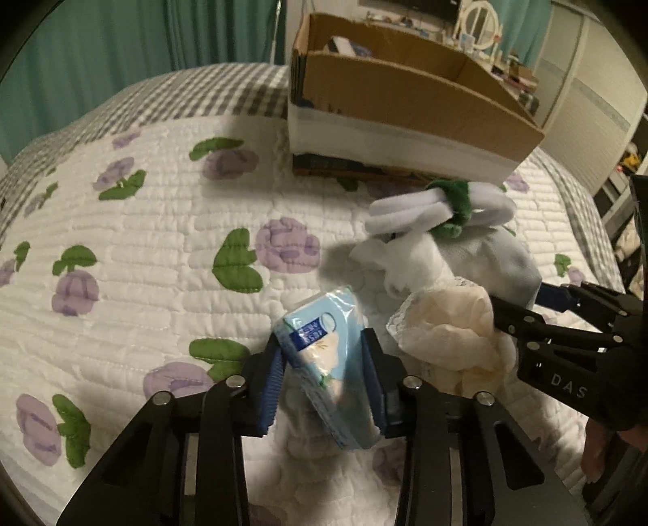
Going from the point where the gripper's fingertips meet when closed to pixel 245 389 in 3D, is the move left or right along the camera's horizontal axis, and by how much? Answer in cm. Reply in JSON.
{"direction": "left", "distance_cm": 2.6}

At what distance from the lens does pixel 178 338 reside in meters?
0.123

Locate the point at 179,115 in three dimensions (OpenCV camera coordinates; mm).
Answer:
(-166, -183, 215)

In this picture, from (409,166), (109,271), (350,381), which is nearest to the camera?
(350,381)

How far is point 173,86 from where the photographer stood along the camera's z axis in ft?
0.844

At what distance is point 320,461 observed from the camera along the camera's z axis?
0.107 meters

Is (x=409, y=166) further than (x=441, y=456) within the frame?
Yes

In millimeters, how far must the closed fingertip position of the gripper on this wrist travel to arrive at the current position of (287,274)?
46

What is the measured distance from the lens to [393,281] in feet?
0.491

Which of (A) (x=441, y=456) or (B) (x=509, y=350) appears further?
(B) (x=509, y=350)

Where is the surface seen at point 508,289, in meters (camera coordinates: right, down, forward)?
(0.117, 0.011, 0.125)

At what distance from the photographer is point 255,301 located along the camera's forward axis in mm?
144

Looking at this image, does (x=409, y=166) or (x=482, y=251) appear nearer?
(x=482, y=251)

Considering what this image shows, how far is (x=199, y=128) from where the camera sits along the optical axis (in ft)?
0.673

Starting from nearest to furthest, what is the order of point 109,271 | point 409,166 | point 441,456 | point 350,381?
point 441,456 < point 350,381 < point 109,271 < point 409,166

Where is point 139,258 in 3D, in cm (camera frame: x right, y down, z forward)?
(-12.7, -0.9, 14.1)

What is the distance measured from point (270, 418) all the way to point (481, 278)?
0.469 ft

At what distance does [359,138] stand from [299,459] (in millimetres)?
203

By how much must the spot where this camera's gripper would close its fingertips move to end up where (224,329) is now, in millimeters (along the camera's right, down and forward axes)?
(-55, -2, 4)

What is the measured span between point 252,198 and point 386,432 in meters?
0.171

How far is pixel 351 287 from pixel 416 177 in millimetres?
120

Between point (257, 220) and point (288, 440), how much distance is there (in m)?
0.141

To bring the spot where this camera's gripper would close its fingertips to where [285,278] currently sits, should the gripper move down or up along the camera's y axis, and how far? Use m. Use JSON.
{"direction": "up", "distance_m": 0.031}

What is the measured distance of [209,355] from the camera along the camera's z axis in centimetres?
12.4

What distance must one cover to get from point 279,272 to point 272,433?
0.314ft

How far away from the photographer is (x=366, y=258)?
15.9 centimetres

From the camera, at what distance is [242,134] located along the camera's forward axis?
0.682 ft
